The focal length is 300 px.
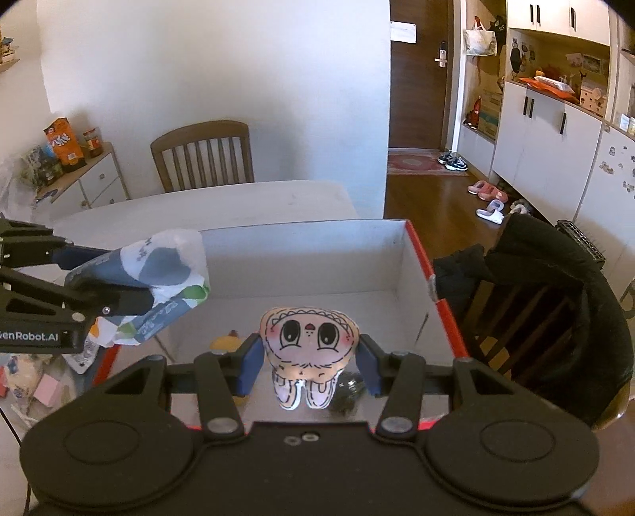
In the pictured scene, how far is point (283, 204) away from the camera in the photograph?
553 millimetres

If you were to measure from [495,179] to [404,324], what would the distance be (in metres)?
2.40

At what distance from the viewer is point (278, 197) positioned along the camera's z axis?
1.888 feet

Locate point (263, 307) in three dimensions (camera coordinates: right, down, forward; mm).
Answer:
(-60, 44, 362)

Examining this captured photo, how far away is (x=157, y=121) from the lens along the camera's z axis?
1051 mm

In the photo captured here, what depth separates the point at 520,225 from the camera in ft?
1.49

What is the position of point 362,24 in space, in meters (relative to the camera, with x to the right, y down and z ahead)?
(0.196, -0.964, 0.839)

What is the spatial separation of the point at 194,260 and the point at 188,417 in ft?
0.62

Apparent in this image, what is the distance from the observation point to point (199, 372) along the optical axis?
0.267ft

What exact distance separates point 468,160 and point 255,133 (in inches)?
86.73

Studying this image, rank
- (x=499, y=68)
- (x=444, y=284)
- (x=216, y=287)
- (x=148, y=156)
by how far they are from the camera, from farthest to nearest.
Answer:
(x=499, y=68) → (x=148, y=156) → (x=444, y=284) → (x=216, y=287)

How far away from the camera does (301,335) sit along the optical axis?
0.13 metres

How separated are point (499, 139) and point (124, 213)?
2475 mm

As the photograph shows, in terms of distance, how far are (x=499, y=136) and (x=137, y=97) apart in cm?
243.1

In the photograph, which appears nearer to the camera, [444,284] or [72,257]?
[72,257]

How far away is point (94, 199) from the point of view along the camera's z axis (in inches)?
38.82

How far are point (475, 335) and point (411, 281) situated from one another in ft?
1.61

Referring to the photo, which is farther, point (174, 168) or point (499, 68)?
point (499, 68)

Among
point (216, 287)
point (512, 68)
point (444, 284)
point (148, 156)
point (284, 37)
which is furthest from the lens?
point (512, 68)

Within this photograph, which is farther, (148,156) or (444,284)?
(148,156)

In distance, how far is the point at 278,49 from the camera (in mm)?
909

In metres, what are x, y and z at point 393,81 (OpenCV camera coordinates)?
(0.768, -1.776, 2.279)

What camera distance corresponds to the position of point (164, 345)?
0.28m
